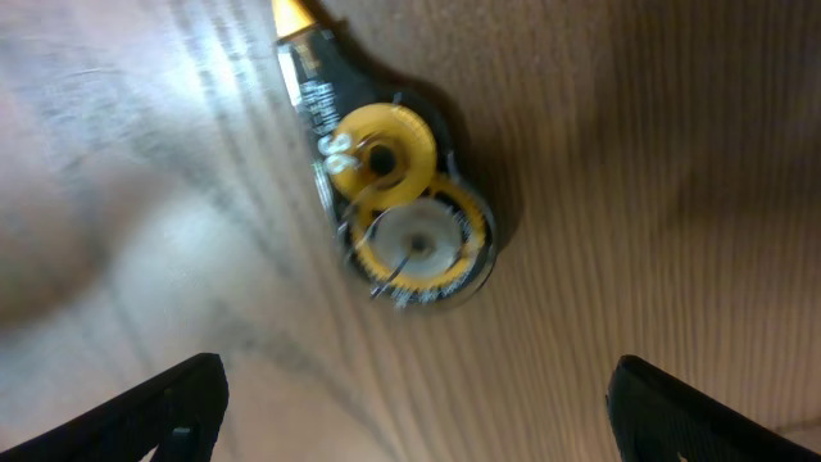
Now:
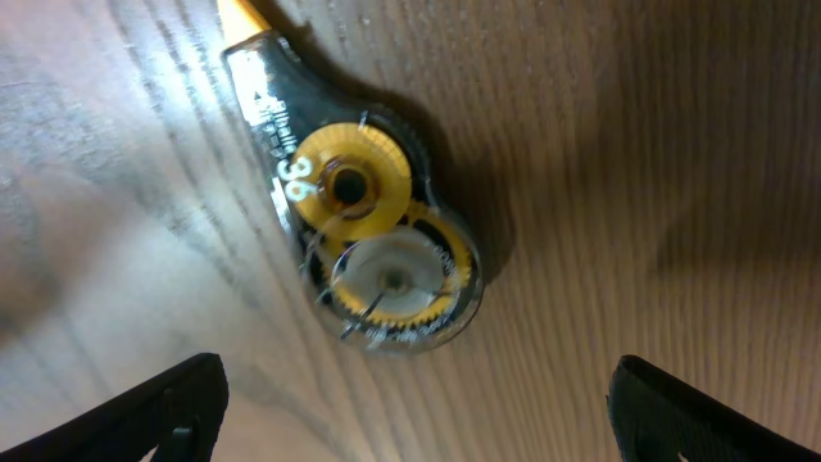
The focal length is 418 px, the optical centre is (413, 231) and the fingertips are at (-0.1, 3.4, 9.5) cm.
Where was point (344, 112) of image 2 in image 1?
[380, 93]
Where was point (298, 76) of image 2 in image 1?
[340, 62]
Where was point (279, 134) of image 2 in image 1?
[321, 113]
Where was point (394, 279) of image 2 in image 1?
[418, 243]
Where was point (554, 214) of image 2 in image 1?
[558, 187]
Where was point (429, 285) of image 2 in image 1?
[448, 250]
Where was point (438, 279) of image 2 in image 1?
[456, 244]
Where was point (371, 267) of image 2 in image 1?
[398, 234]
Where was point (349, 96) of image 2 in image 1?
[383, 81]
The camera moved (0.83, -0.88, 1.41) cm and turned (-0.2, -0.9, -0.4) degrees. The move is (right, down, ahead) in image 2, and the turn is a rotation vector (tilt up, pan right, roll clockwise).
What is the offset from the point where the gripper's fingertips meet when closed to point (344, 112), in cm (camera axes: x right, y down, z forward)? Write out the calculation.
Match in image 1: (380, 93)
Lens distortion: small
Without the rotation = (380, 93) rotated by (0.2, 0.9, 0.4) degrees = (388, 91)
Parallax in x = 388 - 344 = 44 px
Pixels from centre = 388 - 413 = -25 px
Depth = (focal length * move right - pixels from centre * move ahead) / parallax = (418 * 0.83 - (-25) * 1.41) / 44 = (346.94 - (-35.25)) / 44 = 382.19 / 44 = 8.7 cm
Right of the camera = (x - centre x) * depth / focal length = (344 - 413) * 8.7 / 418 = -1.4 cm
Down from the camera = (y - centre y) * depth / focal length = (112 - 231) * 8.7 / 418 = -2.5 cm
Offset = (right, down, depth) - fingertips = (-1.4, -2.5, 8.7) - (-0.1, 3.4, 9.5) = (-1.3, -5.9, -0.8) cm
Would closing now pinch that exact spot? no
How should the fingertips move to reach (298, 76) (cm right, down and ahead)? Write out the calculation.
Match in image 1: (340, 62)
Lens distortion: small
Without the rotation = (340, 62) rotated by (0.2, 0.9, 0.4) degrees = (348, 60)
Parallax in x = 348 - 298 = 50 px
Pixels from centre = 348 - 413 = -65 px
Depth = (focal length * move right - pixels from centre * move ahead) / parallax = (418 * 0.83 - (-65) * 1.41) / 50 = (346.94 - (-91.65)) / 50 = 438.59 / 50 = 8.8 cm
Right of the camera = (x - centre x) * depth / focal length = (298 - 413) * 8.8 / 418 = -2.4 cm
Down from the camera = (y - centre y) * depth / focal length = (76 - 231) * 8.8 / 418 = -3.3 cm
Offset = (right, down, depth) - fingertips = (-2.4, -3.3, 8.8) - (-0.1, 3.4, 9.5) = (-2.3, -6.7, -0.7) cm
Would closing now pinch that exact spot? no
